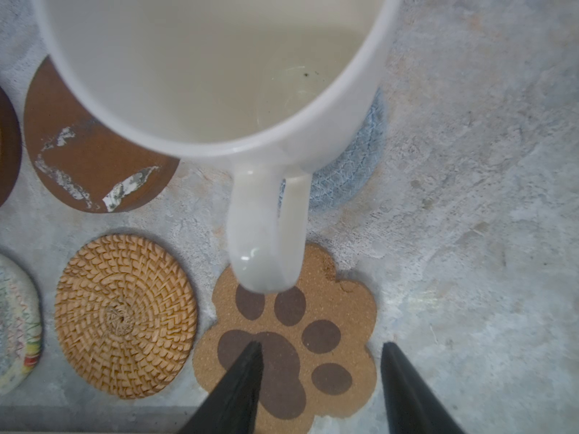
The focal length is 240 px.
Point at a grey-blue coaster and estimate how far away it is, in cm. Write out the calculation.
Position in the image: (342, 180)
Edges: (314, 211), (386, 119)
Size in pixels = sqrt((386 - 314)**2 + (211 - 119)**2) = 117 px
Actual size ~ 6.6 cm
Distance from the camera = focal length * actual size / size in pixels = 240 * 6.6 / 117 = 13.5 cm
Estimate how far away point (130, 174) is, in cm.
15.7
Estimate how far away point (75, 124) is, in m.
0.160
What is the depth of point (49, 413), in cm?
18.4
